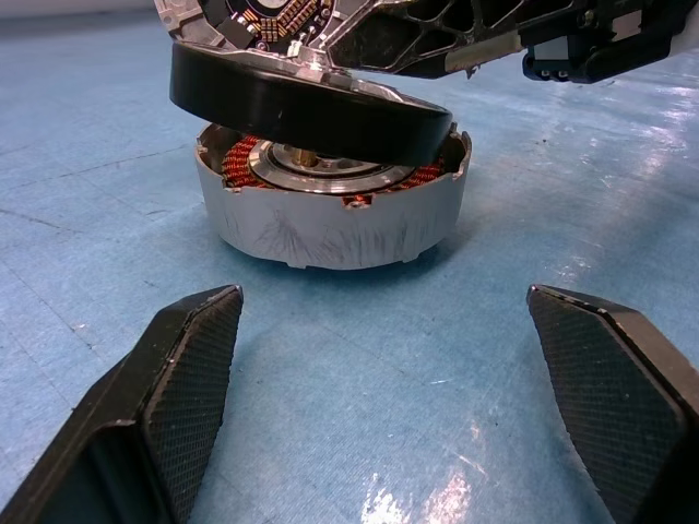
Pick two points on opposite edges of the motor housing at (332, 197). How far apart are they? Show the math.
Physical size: about 8.1 cm
Opposite edges: (204, 195), (461, 200)
Size in pixels = sqrt((461 - 204)^2 + (200 - 195)^2) = 257 px
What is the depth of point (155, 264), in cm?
14.3
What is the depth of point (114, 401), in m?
0.060
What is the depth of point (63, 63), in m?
0.337
